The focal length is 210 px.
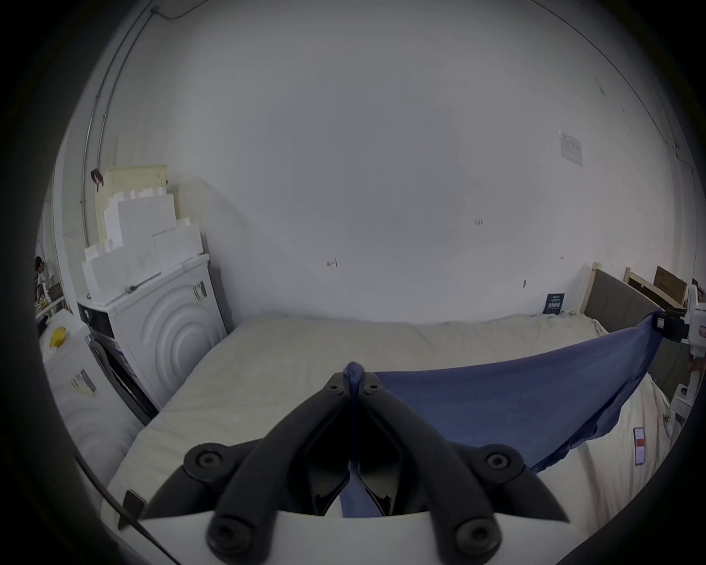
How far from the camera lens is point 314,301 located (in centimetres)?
98.0

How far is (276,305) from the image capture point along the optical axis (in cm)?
100.8

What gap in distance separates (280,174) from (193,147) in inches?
23.29

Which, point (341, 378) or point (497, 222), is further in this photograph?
point (497, 222)

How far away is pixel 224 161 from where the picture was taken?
30.06 inches

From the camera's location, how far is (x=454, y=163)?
2.291 ft

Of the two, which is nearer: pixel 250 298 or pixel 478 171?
pixel 478 171

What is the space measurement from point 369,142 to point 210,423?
3.567 feet

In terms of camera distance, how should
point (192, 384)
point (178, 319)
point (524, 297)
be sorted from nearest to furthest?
1. point (192, 384)
2. point (178, 319)
3. point (524, 297)

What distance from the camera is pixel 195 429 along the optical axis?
0.36 metres

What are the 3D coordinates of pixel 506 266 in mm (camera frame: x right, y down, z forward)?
(736, -80, 831)

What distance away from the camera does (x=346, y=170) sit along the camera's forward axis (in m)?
0.76

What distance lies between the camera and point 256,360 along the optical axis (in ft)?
2.19

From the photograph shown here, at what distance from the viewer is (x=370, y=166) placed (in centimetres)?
74.1

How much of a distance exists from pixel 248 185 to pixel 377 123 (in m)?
0.62

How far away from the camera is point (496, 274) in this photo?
84.9cm

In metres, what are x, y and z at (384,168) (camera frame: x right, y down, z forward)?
(0.122, -0.454, 0.739)

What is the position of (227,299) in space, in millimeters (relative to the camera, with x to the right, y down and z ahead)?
(-709, 89, 1035)

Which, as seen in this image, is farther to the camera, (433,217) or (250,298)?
(250,298)

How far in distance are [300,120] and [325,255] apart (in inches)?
23.81

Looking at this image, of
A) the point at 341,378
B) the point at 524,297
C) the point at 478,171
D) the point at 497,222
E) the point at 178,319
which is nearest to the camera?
the point at 341,378

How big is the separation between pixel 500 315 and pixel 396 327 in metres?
0.58

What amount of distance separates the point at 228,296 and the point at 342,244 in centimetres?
70.7
